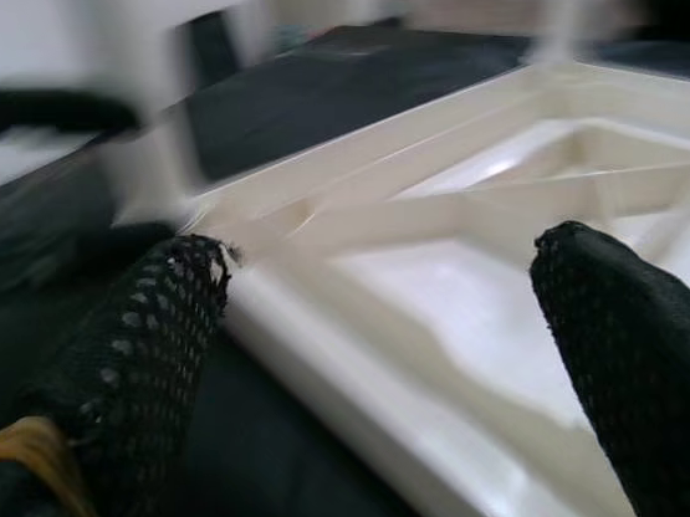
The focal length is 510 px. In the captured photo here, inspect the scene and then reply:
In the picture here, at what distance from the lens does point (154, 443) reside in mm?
66

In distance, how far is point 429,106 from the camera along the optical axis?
1.307 feet

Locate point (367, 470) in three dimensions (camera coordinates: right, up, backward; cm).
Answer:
(0.9, -8.4, -20.3)

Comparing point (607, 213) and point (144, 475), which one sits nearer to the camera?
point (144, 475)

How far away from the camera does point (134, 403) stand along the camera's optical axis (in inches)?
2.49

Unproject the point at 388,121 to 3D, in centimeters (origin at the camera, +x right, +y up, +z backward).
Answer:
(3.2, 10.2, -37.3)

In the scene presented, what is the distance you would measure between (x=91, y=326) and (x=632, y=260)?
0.256ft

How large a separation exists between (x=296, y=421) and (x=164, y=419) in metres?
0.16

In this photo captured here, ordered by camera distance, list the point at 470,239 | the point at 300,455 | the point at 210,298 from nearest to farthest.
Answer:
1. the point at 210,298
2. the point at 300,455
3. the point at 470,239

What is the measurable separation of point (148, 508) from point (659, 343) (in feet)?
0.22

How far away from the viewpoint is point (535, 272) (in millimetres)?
98

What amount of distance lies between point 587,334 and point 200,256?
65 millimetres

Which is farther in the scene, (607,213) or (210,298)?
(607,213)

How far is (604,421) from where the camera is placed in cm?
7.7

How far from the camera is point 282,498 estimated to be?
0.642 feet

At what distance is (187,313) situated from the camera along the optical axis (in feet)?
0.26

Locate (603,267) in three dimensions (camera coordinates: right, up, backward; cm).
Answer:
(3.9, -0.1, -7.8)

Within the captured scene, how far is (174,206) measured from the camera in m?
0.27

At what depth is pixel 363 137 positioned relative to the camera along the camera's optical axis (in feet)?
1.18

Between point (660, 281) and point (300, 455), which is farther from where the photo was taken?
point (300, 455)

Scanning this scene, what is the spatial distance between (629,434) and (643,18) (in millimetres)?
1059

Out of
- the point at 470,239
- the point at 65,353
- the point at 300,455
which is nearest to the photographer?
the point at 65,353

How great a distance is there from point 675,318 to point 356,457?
6.45 inches
